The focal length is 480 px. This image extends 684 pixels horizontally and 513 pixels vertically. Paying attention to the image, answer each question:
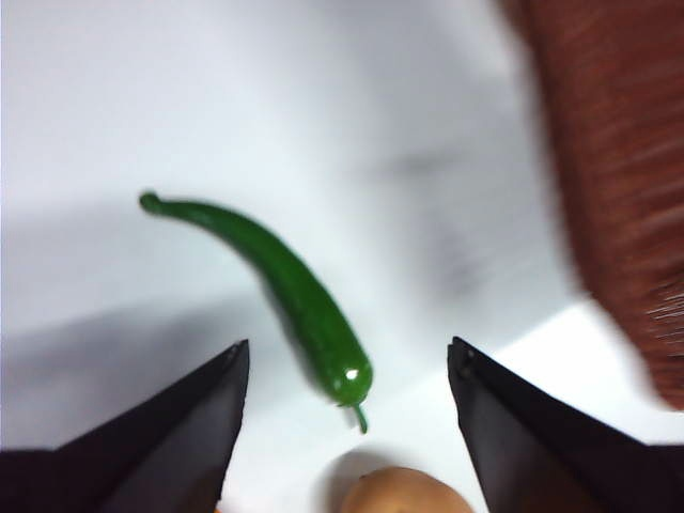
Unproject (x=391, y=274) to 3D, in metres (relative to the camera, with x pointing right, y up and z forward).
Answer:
(0.028, -0.011, 0.328)

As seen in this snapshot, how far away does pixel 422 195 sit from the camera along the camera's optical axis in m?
0.358

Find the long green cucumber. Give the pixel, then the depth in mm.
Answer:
[285, 283], 270 mm

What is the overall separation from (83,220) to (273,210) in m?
0.105

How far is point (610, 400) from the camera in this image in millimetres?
377

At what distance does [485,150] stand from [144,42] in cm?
26.2

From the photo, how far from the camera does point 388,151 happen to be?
1.181ft

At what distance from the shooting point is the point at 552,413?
0.090 metres

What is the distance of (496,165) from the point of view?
1.307 ft

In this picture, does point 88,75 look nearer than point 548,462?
No

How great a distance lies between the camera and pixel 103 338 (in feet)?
0.809

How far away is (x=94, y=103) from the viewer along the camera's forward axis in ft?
0.938

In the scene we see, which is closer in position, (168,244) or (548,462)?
(548,462)

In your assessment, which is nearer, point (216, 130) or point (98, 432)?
point (98, 432)

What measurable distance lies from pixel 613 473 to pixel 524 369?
30.4 centimetres

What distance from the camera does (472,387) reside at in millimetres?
112

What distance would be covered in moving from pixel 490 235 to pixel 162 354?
0.808ft

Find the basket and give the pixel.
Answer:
(619,183)

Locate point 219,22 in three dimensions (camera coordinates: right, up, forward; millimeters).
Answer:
(-93, 167, 347)
